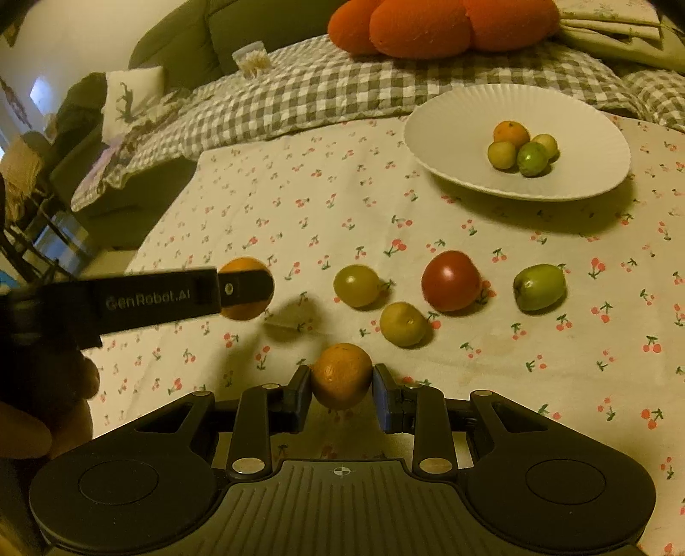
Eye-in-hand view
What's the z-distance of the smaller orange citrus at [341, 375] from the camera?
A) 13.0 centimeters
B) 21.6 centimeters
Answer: A
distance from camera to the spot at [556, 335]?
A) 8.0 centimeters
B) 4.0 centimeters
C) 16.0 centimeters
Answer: C
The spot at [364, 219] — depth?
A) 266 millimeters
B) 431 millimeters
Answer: A
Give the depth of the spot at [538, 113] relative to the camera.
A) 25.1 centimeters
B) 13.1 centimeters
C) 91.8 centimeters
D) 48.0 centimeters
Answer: A
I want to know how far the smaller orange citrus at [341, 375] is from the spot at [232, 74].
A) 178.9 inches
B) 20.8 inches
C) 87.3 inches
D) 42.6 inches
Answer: D
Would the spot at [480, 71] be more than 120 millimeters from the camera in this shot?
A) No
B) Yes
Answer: B
